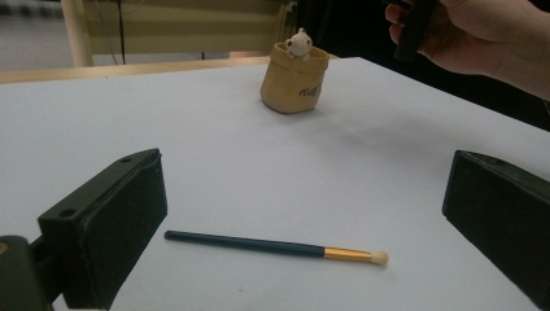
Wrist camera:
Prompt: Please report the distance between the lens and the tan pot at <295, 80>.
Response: The tan pot at <295, 80> sits about 13.9 inches away.

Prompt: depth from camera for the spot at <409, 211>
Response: Estimated at 10.1 inches.

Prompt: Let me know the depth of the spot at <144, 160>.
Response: The depth is 3.2 inches.

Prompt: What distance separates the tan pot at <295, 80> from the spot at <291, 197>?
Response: Roughly 6.7 inches.

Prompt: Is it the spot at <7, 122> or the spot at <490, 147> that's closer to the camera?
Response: Going with the spot at <7, 122>.

